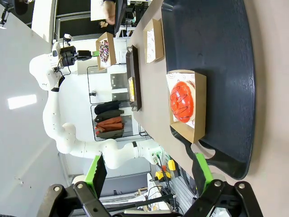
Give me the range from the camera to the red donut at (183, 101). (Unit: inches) Roughly 13.6 in.
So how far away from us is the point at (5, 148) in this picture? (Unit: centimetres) Maybe 158.9 cm.
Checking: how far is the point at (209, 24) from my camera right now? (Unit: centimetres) It's about 26.1 cm away.
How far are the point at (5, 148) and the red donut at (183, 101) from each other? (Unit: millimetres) The distance is about 2384 mm.
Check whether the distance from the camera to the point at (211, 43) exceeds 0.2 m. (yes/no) yes
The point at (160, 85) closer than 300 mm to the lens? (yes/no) no
